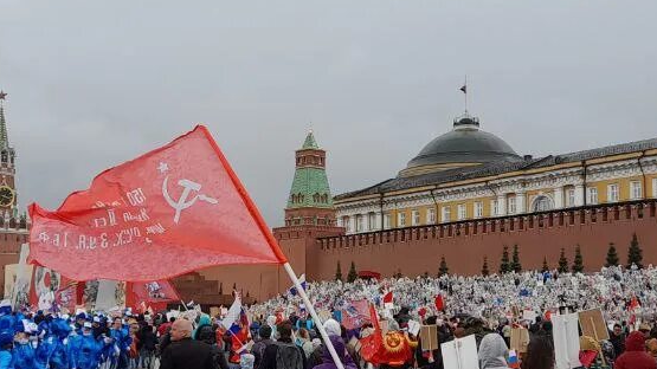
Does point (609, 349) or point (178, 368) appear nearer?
point (178, 368)

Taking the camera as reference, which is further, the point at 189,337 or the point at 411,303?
the point at 411,303

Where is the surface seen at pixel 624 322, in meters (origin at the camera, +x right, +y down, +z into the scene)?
(7.47, 3.49, 25.16)

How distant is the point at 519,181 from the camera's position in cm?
6439

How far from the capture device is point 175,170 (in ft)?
27.1

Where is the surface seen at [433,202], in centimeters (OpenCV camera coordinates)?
(760, 136, 7229)

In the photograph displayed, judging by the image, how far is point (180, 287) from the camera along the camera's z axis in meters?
69.7

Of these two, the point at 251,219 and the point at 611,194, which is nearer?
the point at 251,219

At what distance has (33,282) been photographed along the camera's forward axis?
25.7 metres

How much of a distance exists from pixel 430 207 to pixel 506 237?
906 inches

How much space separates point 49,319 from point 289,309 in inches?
990

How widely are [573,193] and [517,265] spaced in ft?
50.6

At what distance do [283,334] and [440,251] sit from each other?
42.7m

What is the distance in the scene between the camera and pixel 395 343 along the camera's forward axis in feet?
47.5

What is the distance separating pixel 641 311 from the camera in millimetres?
26317

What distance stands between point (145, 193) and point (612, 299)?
2359 centimetres

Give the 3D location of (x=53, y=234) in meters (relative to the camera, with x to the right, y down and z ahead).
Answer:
(-2.73, 0.50, 9.94)

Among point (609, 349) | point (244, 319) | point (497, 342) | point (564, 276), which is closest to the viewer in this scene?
point (497, 342)

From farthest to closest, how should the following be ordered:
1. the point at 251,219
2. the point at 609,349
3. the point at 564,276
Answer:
the point at 564,276 → the point at 609,349 → the point at 251,219

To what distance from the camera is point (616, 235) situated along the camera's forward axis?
44.6 meters

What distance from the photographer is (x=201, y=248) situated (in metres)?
8.08

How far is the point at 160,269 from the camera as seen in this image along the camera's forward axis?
8.44 metres

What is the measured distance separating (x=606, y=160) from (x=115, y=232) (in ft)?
176
